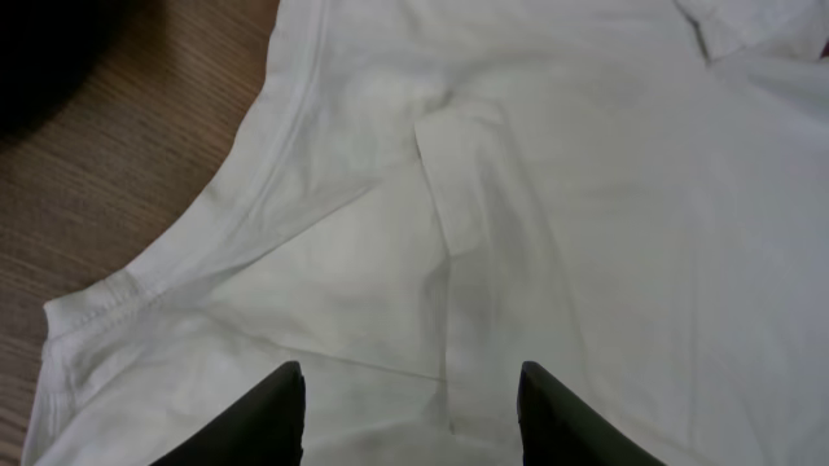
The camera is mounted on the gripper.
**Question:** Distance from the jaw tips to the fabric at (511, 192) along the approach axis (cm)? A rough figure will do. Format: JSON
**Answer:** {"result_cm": 14}

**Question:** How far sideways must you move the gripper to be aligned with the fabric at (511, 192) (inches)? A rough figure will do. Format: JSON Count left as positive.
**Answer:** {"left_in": -2}

